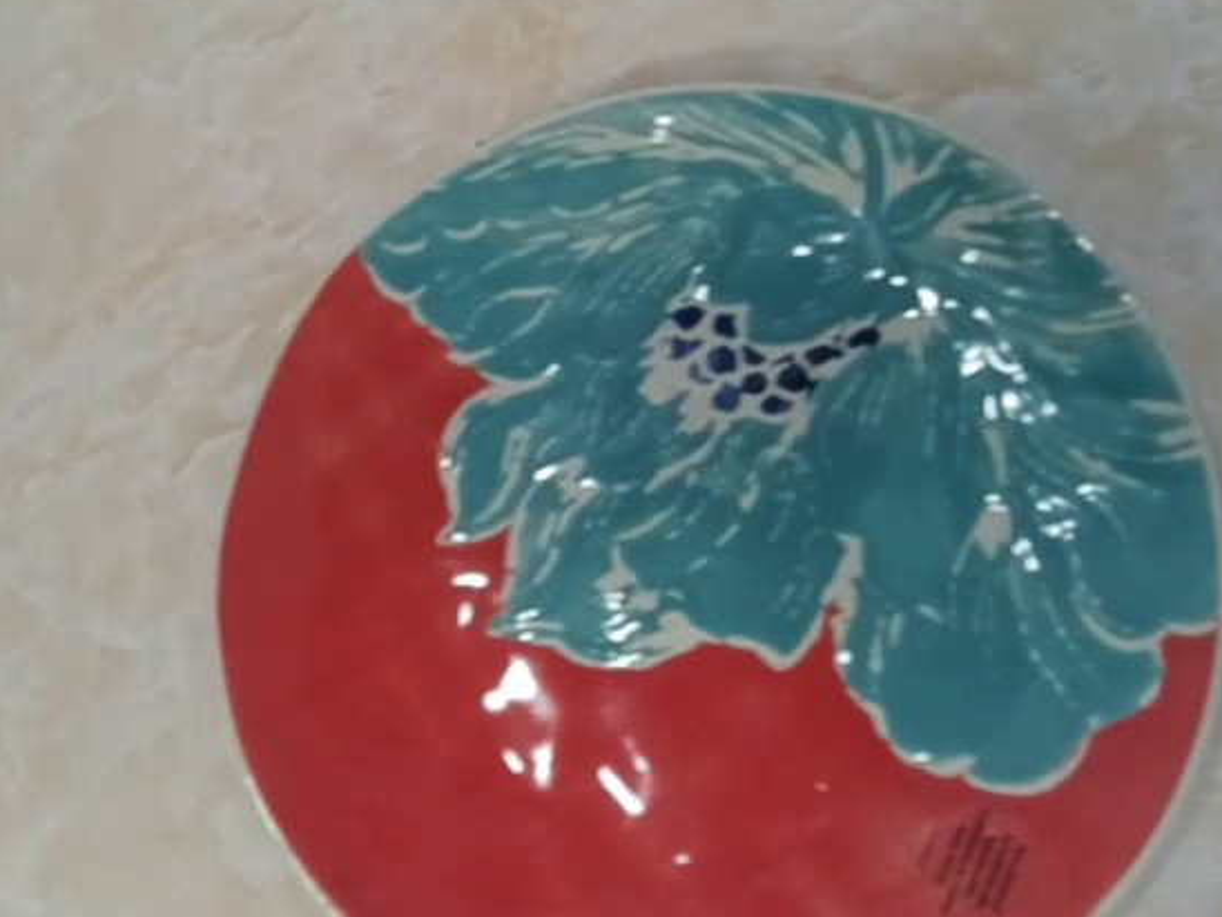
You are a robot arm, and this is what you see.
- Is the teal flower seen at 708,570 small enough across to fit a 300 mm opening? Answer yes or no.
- yes
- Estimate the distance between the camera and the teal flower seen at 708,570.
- 241 mm
